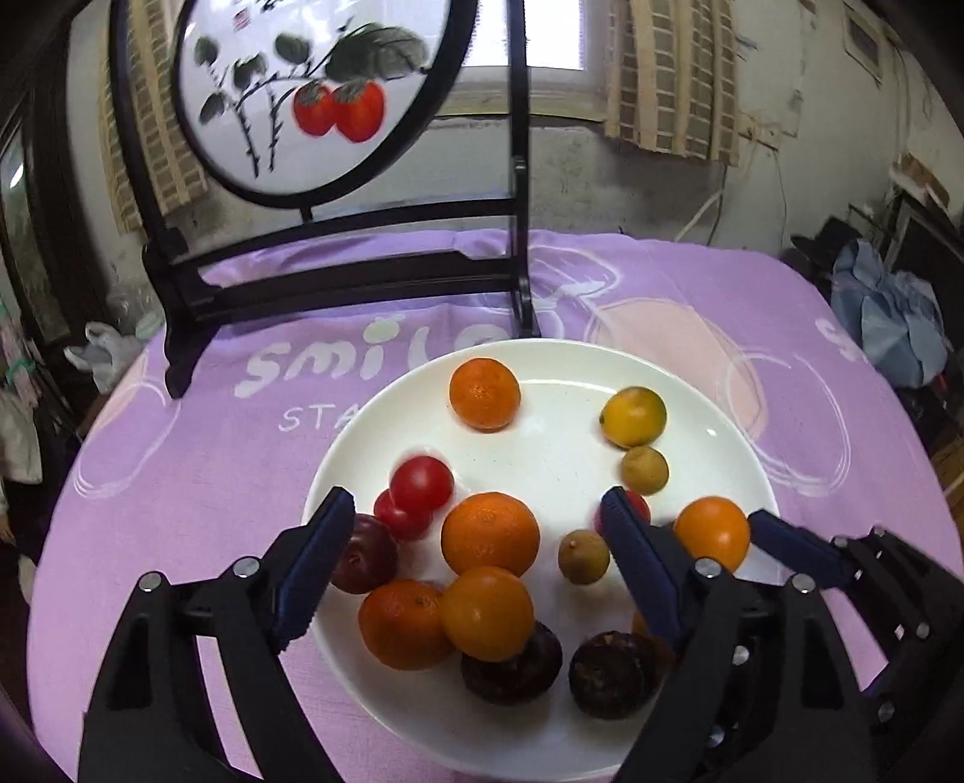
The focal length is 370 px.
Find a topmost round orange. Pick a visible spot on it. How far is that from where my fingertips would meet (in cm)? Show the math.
Where the fingertips would meet: at (475, 493), depth ≈ 13.1 cm
Topmost round orange: at (485, 394), depth ≈ 21.6 cm
Ahead = object depth - fingertip depth = 21.6 - 13.1 = 8.5 cm
Right of the fingertips ≈ 0.5 cm
Down from the fingertips ≈ -3.6 cm
Straight-line distance = √(ahead² + right² + down²) = √(8.5² + 0.5² + (-3.6)²) = 9.2 cm
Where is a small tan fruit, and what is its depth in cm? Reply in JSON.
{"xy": [644, 470], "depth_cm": 18.5}
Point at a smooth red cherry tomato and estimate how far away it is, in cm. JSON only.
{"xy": [421, 483], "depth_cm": 17.3}
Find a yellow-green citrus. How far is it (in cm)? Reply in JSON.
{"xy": [633, 416], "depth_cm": 20.0}
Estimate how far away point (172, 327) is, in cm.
27.3
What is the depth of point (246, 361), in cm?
29.9
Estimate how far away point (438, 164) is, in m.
0.753
